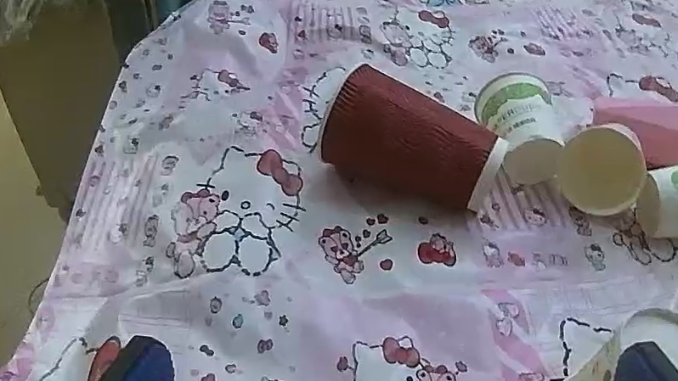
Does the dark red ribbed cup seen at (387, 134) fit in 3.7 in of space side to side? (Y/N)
Y.
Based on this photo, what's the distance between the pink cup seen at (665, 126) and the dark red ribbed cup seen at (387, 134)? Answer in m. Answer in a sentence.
From the pink cup seen at (665, 126) to the dark red ribbed cup seen at (387, 134) it is 0.253 m.
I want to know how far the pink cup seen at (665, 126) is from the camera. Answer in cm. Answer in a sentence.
The pink cup seen at (665, 126) sits 42.0 cm from the camera.
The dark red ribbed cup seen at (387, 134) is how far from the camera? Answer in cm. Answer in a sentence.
The estimated depth of the dark red ribbed cup seen at (387, 134) from the camera is 37.0 cm.
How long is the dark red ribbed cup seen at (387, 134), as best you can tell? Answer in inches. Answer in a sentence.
End to end, the dark red ribbed cup seen at (387, 134) spans about 5.1 in.
